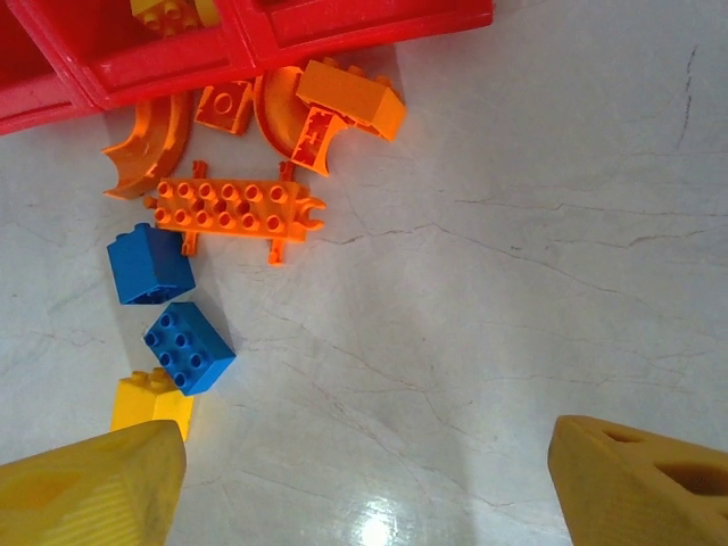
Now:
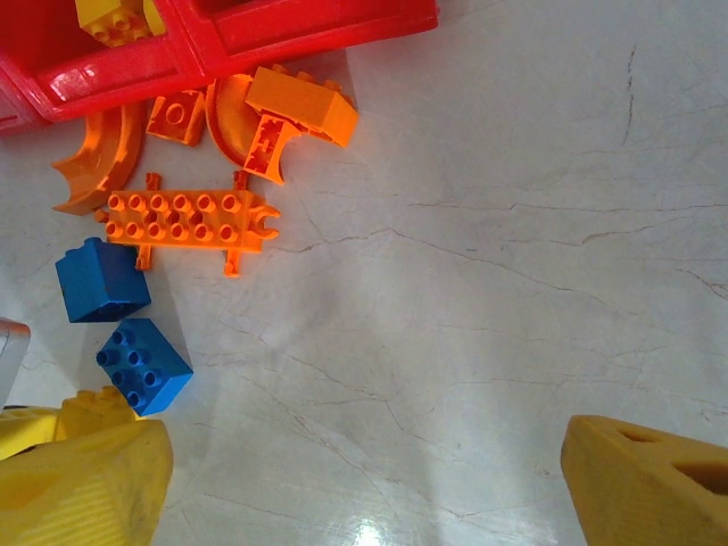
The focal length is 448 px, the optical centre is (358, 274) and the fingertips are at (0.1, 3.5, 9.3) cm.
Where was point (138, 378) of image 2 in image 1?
[185, 360]
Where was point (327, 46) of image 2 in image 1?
[378, 40]
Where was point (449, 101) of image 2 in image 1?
[500, 99]
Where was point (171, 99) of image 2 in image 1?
[219, 88]
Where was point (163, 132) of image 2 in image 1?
[211, 121]
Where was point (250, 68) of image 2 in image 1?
[301, 61]
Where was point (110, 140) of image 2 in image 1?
[159, 128]
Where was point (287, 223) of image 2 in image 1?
[331, 215]
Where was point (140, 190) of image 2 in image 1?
[188, 178]
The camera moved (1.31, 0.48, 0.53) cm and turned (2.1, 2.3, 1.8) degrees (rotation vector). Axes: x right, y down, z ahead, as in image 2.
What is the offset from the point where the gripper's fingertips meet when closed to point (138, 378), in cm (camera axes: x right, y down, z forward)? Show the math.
Match in image 1: (185, 360)
Lens distortion: small
Without the rotation = (185, 360) rotated by (-2.1, -2.3, -1.8) degrees = (166, 385)
Shift in x = 166 - 138 = 28 px
Pixels from centre = 166 - 358 = -192 px
Depth = (focal length * move right - pixels from centre * move ahead) / shift = (448 * 1.31 - (-192) * 0.53) / 28 = (586.88 - (-101.76)) / 28 = 688.64 / 28 = 24.6 cm
Right of the camera = (x - centre x) * depth / focal length = (138 - 358) * 24.6 / 448 = -12.1 cm
Down from the camera = (y - centre y) * depth / focal length = (378 - 274) * 24.6 / 448 = 5.7 cm
From the fingertips = (right, down, depth) - fingertips = (-12.1, 5.7, 24.6) - (0.1, 3.5, 9.3) = (-12.2, 2.2, 15.3) cm
Between the fingers? no
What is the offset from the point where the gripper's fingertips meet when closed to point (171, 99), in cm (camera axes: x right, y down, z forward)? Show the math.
Match in image 1: (219, 88)
Lens distortion: small
Without the rotation = (219, 88) rotated by (-2.1, -2.3, -1.8) degrees = (196, 109)
Shift in x = 196 - 171 = 25 px
Pixels from centre = 196 - 358 = -162 px
Depth = (focal length * move right - pixels from centre * move ahead) / shift = (448 * 1.31 - (-162) * 0.53) / 25 = (586.88 - (-85.86)) / 25 = 672.74 / 25 = 26.9 cm
Right of the camera ~ -11.4 cm
Down from the camera ~ -10.6 cm
From the fingertips = (right, down, depth) - fingertips = (-11.4, -10.6, 26.9) - (0.1, 3.5, 9.3) = (-11.5, -14.1, 17.6) cm
Between the fingers? no
